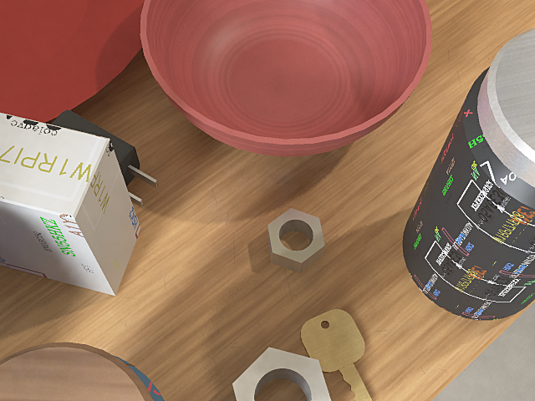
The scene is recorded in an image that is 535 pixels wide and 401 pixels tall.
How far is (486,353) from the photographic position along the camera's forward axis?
1.21 metres

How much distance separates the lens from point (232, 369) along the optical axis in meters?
0.31

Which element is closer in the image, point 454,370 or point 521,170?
point 521,170

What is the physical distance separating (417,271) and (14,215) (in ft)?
0.59

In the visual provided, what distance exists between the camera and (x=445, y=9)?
0.41m

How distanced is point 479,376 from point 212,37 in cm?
98.4

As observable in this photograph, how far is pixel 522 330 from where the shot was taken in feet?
4.04

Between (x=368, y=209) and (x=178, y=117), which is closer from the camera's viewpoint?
(x=368, y=209)

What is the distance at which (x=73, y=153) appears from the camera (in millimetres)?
262

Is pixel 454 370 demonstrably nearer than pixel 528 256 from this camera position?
No

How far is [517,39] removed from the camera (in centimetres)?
23.1

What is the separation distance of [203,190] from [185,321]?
0.231 ft

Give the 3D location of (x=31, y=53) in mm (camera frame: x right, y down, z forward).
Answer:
(-135, -84, 387)

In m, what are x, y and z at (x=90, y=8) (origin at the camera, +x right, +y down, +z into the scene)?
(-0.105, -0.114, 0.402)

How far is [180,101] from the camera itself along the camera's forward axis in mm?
316

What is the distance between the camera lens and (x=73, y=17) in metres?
0.40

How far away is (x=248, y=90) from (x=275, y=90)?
1.5cm
